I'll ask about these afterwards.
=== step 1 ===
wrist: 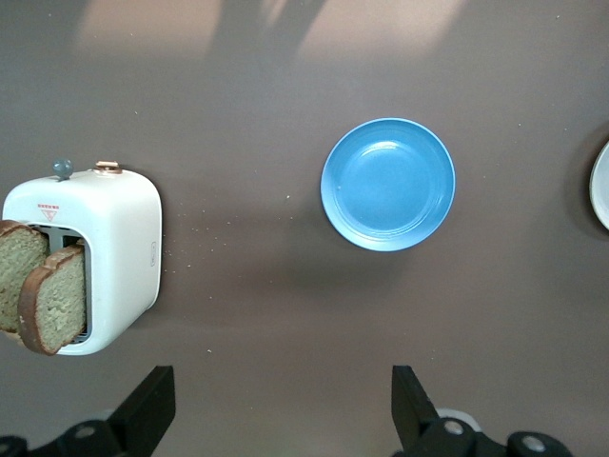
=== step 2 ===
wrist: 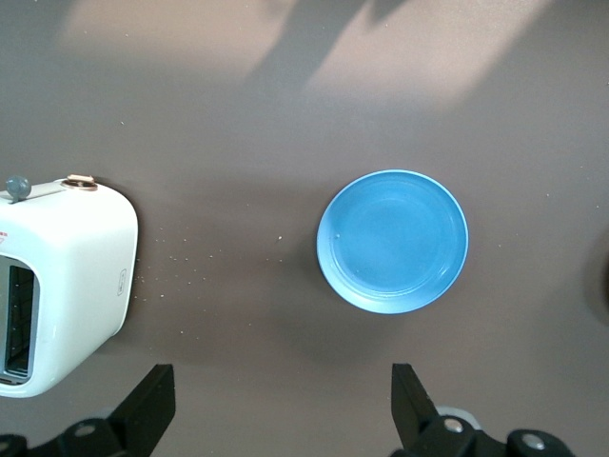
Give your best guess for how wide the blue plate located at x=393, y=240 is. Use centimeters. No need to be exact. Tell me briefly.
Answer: About 20 cm across.
